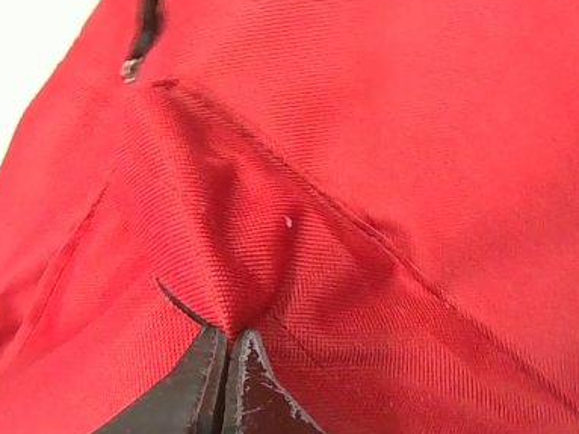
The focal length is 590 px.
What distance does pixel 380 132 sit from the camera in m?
0.184

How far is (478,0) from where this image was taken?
0.192 meters

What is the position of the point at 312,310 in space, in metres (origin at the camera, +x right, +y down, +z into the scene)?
(0.006, 0.026, 0.162)

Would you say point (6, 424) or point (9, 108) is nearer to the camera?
point (6, 424)

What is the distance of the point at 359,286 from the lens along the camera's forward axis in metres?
0.171

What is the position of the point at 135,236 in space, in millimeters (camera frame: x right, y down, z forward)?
(-47, 6, 179)

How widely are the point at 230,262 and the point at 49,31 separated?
0.840 ft

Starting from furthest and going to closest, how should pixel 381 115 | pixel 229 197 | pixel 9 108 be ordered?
pixel 9 108 > pixel 381 115 > pixel 229 197

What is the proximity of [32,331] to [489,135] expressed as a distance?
167 millimetres

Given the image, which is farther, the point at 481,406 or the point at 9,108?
the point at 9,108

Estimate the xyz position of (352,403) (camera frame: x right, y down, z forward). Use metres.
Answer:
(0.018, 0.052, 0.163)

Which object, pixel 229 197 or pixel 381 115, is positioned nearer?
pixel 229 197

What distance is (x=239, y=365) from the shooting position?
11.7cm

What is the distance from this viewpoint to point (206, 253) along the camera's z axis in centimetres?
14.7

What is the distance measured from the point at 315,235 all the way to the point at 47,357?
102mm

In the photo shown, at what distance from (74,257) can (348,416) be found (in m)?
0.105

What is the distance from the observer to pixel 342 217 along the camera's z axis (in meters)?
0.176

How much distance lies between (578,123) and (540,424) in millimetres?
92

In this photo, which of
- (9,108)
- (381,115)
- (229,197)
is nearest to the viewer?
(229,197)

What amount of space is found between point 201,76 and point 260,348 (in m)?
0.096

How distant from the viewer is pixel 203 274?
0.479 feet

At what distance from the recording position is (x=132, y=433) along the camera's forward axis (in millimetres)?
82

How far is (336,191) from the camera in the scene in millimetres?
178
